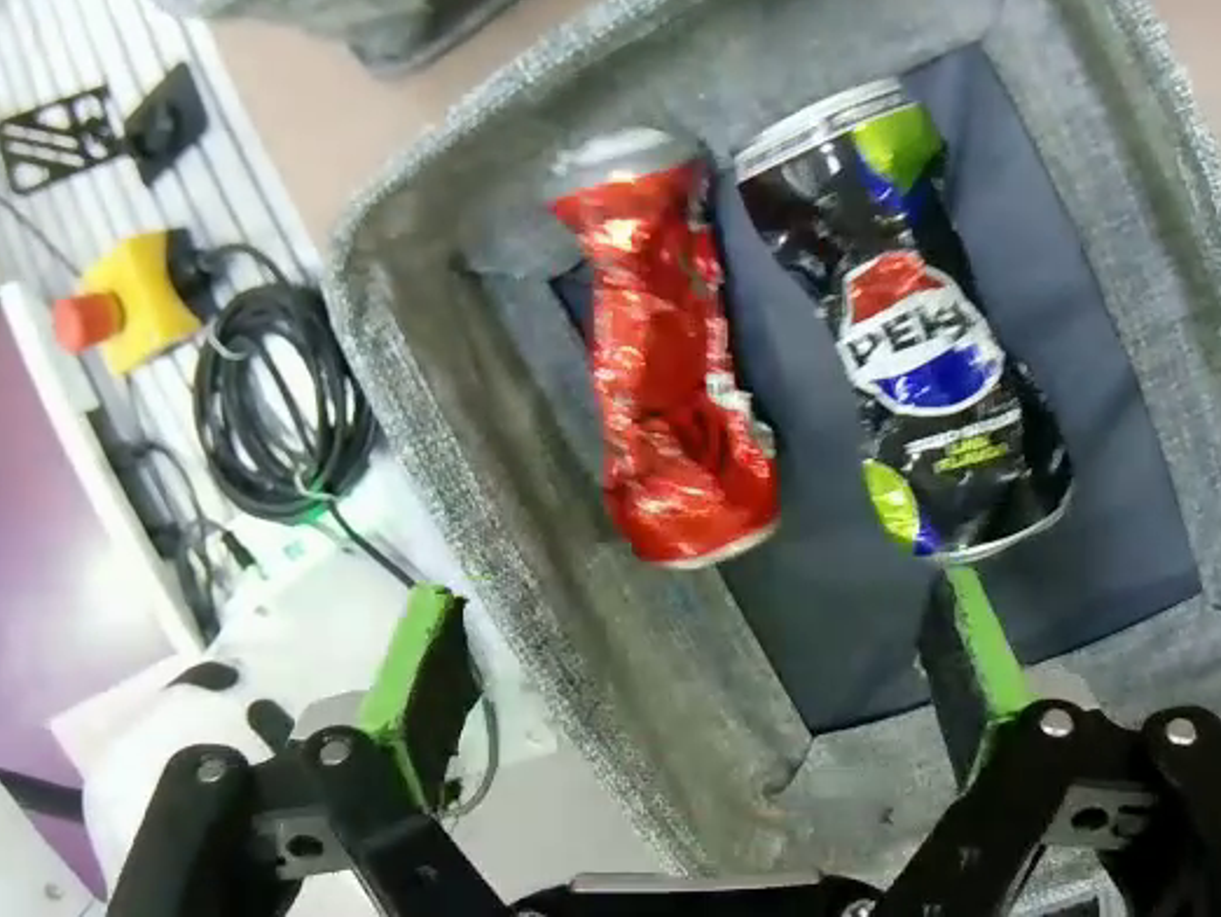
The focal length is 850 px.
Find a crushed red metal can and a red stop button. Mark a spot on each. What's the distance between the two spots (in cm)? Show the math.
Crushed red metal can: at (663, 384), depth ≈ 25.7 cm
Red stop button: at (92, 316), depth ≈ 45.2 cm
Gap in the image plane ≈ 36.6 cm
Depth gap = 45.2 − 25.7 = 19.5 cm
Distance = √(gap in the image plane² + depth gap²) = √(36.6² + 19.5²) = 41.5 cm
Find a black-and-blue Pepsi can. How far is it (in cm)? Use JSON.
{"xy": [913, 349], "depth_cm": 21.7}
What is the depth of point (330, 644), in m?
0.438
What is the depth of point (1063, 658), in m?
0.270
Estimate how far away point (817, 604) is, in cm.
29.3
